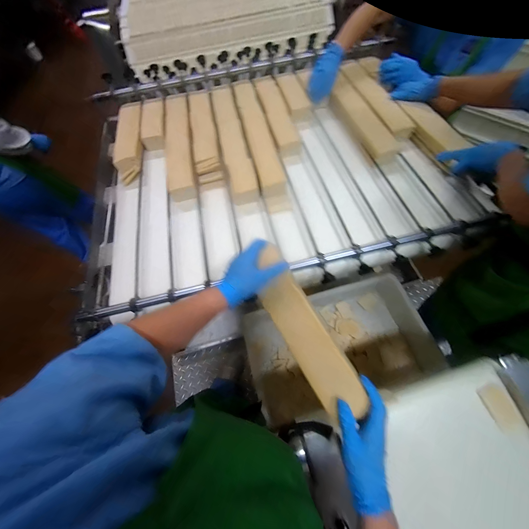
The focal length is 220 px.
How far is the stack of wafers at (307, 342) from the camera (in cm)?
41.6
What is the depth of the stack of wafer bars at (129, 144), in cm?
82.1
